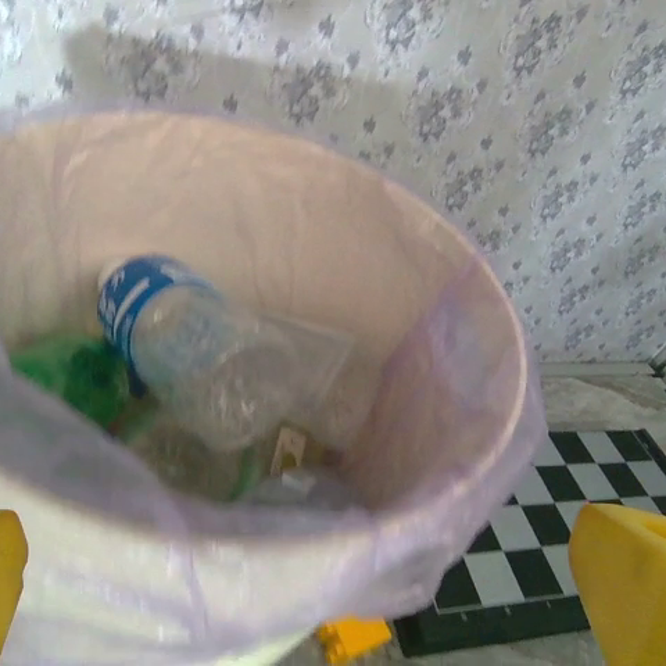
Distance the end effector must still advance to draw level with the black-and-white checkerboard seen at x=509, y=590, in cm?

23.5 cm

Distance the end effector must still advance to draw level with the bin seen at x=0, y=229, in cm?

19.6 cm

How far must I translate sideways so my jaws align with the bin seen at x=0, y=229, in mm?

left by 147 mm

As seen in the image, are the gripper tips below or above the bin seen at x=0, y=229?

below

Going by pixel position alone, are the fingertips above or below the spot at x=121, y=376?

below

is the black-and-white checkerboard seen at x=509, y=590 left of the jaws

no

